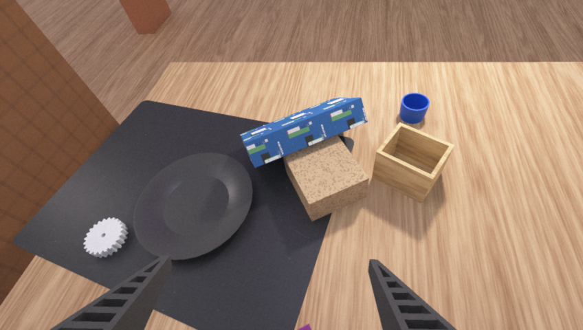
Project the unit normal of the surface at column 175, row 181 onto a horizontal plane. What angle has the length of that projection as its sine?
around 24 degrees
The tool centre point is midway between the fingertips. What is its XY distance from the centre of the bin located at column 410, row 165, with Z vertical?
around 24.1 cm
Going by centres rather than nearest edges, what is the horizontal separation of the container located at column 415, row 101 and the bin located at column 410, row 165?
around 11.9 cm
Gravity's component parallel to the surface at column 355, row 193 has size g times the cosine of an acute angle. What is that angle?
around 0 degrees
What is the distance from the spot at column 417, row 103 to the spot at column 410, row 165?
around 16.9 cm
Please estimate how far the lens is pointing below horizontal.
around 52 degrees
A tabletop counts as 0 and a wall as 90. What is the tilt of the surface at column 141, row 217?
around 13 degrees
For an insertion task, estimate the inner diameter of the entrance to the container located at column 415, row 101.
around 3.6 cm
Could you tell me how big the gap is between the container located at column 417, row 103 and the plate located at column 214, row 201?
around 25.7 cm
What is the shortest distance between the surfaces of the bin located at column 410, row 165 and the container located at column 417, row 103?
around 5.9 cm
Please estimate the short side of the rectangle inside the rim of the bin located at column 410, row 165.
around 5.2 cm
